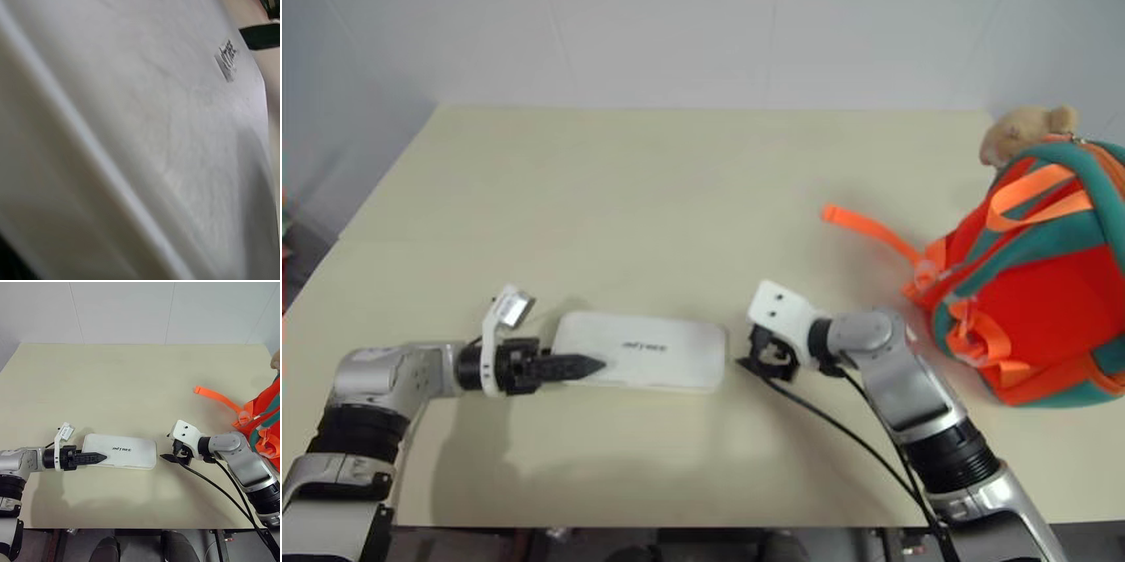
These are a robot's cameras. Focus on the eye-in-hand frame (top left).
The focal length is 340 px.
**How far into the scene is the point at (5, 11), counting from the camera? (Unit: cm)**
Somewhere near 6.3 cm.

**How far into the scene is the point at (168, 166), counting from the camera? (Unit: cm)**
Somewhere near 6.5 cm.

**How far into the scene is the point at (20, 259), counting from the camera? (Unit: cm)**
Somewhere near 7.0 cm.

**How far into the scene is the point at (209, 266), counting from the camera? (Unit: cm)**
Somewhere near 6.3 cm.

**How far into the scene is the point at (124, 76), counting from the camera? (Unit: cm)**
Somewhere near 6.6 cm.

